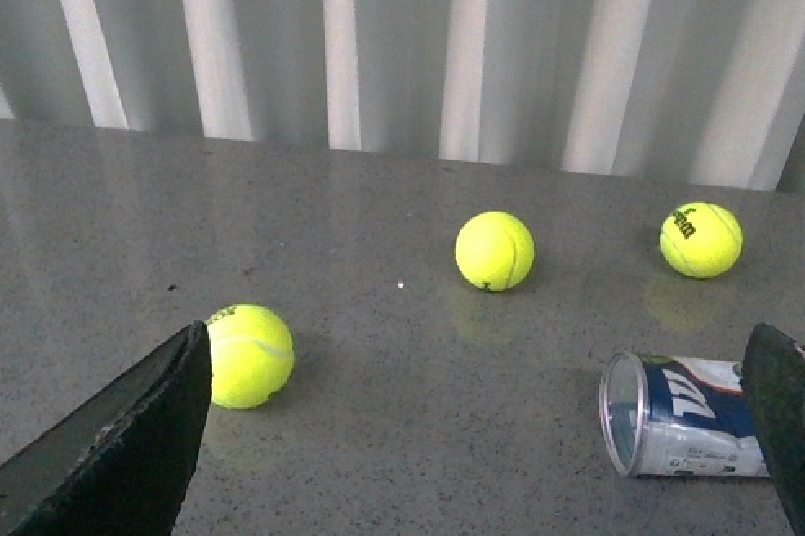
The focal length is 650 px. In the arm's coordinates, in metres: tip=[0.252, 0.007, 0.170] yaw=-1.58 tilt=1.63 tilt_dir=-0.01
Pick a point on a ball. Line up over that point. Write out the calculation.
Ball: pixel (495, 249)
Spot straight below the gripper: below the picture
Gap right in the picture ≈ 0.065 m
Gap up in the picture ≈ 0.381 m
Picture right, in the arm's axes = (cos(yaw), sin(yaw)) = (cos(-1.58), sin(-1.58)) = (-0.009, -1.000)
Picture up, in the arm's axes = (-sin(yaw), cos(yaw)) = (1.000, -0.009)
Move = gap right × picture right + gap up × picture up = 0.065 × (-0.009, -1.000) + 0.381 × (1.000, -0.009) = (0.380, -0.068) m
Goal = tip + move = (0.252, 0.007) + (0.380, -0.068) = (0.632, -0.061) m
Length of the move = √(0.380² + (-0.068)²) = 0.386 m
Already lined up (within 0.02 m)? 0.386 ≥ 0.02, so no
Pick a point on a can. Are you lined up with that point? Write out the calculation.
Can: pixel (676, 415)
Spot straight below the gripper: below the picture
Gap right in the picture ≈ 0.146 m
Gap up in the picture ≈ 0.195 m
Picture right, in the arm's axes = (cos(yaw), sin(yaw)) = (cos(-1.58), sin(-1.58)) = (-0.009, -1.000)
Picture up, in the arm's axes = (-sin(yaw), cos(yaw)) = (1.000, -0.009)
Move = gap right × picture right + gap up × picture up = 0.146 × (-0.009, -1.000) + 0.195 × (1.000, -0.009) = (0.194, -0.148) m
Goal = tip + move = (0.252, 0.007) + (0.194, -0.148) = (0.446, -0.141) m
Length of the move = √(0.194² + (-0.148)²) = 0.244 m
Lined up (within 0.02 m)? 0.244 ≥ 0.02, so no
